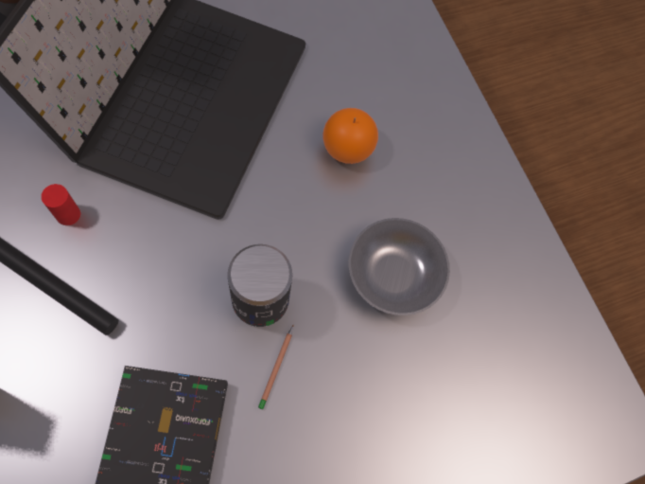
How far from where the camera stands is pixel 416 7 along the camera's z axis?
3.329ft

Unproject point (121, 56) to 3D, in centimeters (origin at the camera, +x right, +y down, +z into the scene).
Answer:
(-28.1, -25.9, 88.2)

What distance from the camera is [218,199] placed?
2.790 ft

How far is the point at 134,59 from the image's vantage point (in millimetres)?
910

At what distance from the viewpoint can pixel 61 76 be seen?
2.593ft

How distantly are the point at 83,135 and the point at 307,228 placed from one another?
32.7cm

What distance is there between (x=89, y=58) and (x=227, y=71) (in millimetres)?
193

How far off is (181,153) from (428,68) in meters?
0.403

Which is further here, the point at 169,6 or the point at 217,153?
the point at 169,6

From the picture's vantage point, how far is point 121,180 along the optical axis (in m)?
0.850

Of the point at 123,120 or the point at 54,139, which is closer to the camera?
the point at 54,139

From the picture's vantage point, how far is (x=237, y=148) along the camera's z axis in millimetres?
881

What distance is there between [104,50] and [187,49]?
128 millimetres

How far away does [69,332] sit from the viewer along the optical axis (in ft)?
2.564

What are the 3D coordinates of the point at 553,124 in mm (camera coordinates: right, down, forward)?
(638, -324, 1727)

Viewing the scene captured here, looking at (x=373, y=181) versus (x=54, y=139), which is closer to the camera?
(x=54, y=139)

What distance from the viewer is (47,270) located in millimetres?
791
